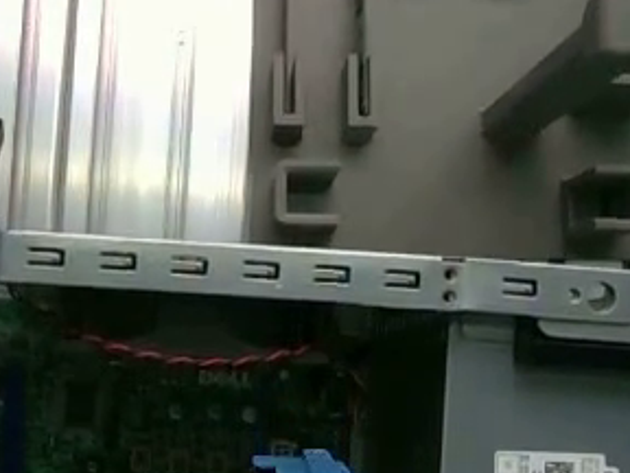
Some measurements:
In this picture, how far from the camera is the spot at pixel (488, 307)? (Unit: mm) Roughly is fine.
Around 275 mm.
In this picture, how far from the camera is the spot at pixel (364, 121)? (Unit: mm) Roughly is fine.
Around 427 mm.
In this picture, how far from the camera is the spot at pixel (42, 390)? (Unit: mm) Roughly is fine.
Around 405 mm.
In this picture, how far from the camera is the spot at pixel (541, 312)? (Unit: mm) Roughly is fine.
Around 276 mm.
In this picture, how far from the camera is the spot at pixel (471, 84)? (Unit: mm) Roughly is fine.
Around 459 mm.
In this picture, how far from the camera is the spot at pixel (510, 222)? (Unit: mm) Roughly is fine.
Around 453 mm.
